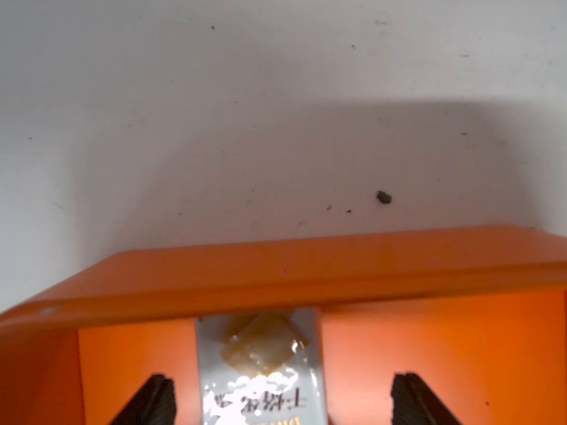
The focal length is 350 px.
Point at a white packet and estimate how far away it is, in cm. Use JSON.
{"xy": [265, 420], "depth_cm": 12.1}
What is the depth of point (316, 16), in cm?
12.7
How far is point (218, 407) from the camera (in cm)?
12.1
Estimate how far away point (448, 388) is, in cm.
13.4
